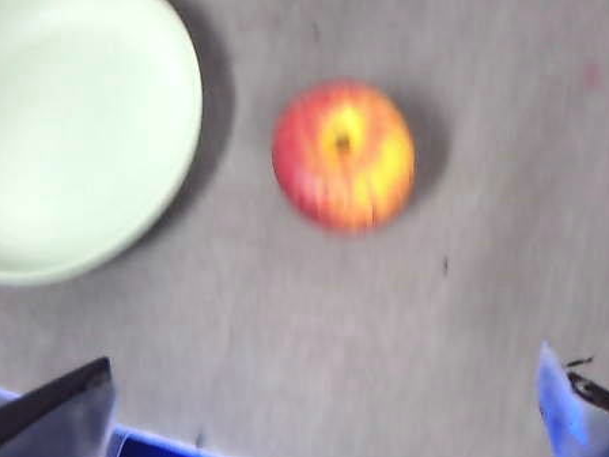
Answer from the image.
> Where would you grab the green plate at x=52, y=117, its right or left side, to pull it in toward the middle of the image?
right
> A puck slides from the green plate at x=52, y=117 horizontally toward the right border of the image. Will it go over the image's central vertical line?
yes
